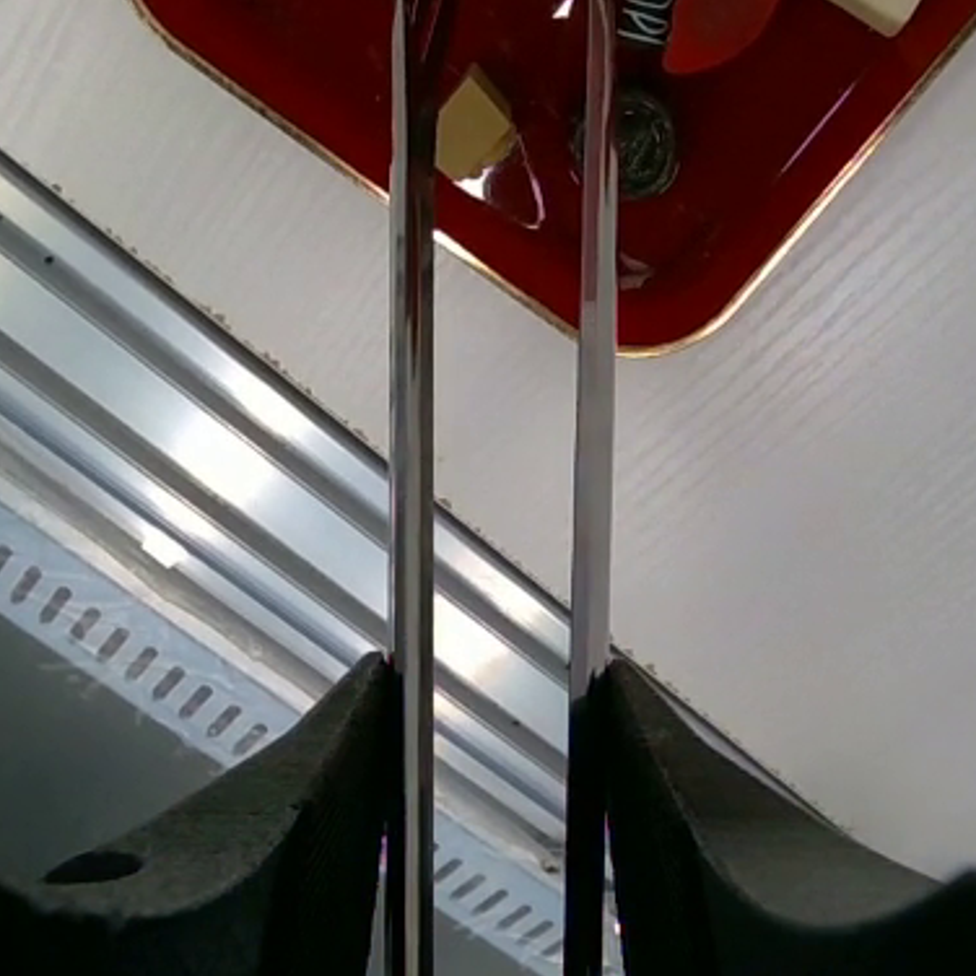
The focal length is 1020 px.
how much further forward from the jaw tips to the red tray at (266, 6)
Answer in centimetres. 16cm
Left or right of the gripper: the red tray at (266, 6)? Left
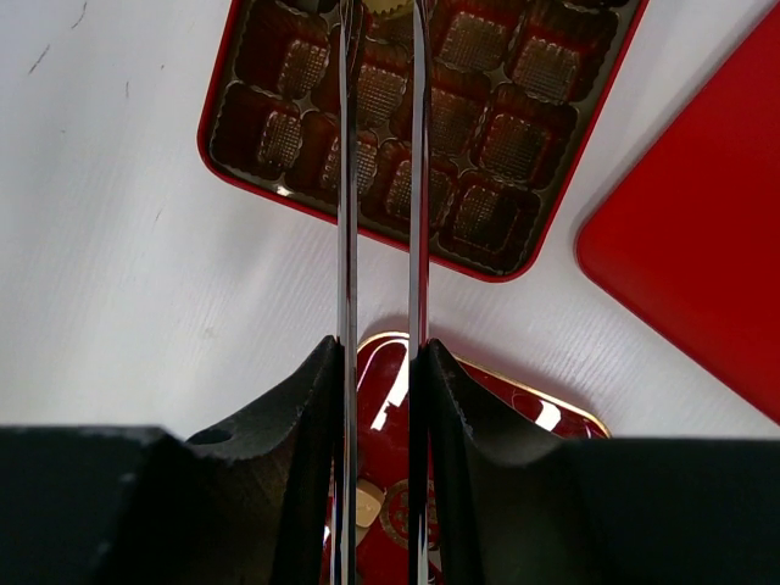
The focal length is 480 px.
how much further forward from the jaw tips to the red compartmented box at (524, 67)
Answer in centimetres. 18cm
Left or right of the gripper: the red tray at (680, 244)? Right
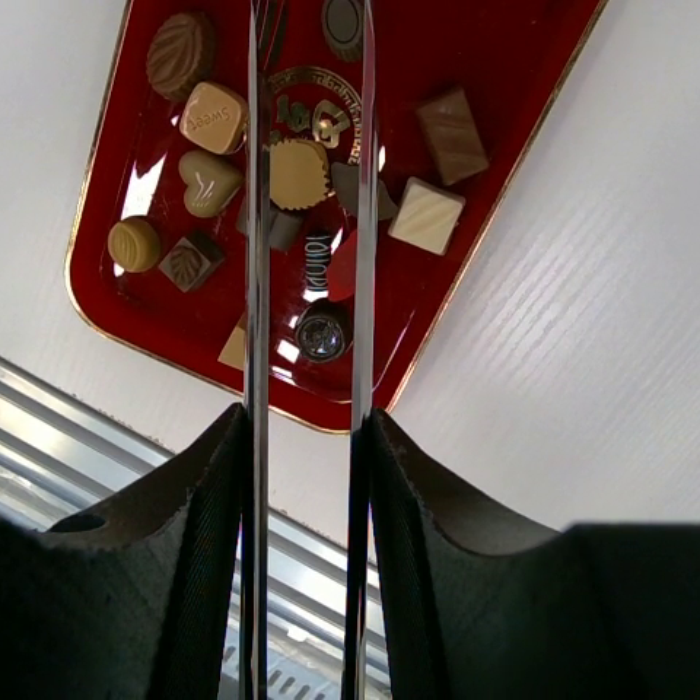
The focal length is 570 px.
how much further forward from the jaw tips to the chocolate at (452, 139)
Answer in centimetres. 12cm
Left or right of the gripper: the red tray at (508, 51)? Right
